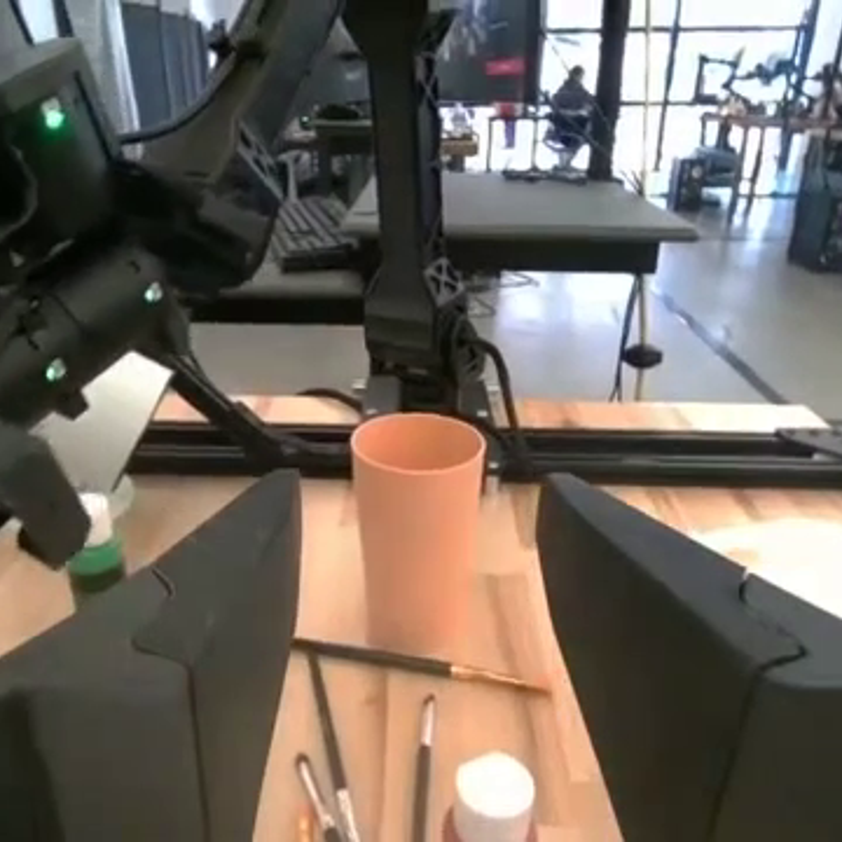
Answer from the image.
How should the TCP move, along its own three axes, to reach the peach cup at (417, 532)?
Right 2.1 centimetres, down 15.0 centimetres, forward 28.0 centimetres.
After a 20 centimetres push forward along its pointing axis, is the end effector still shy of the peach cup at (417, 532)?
Yes.
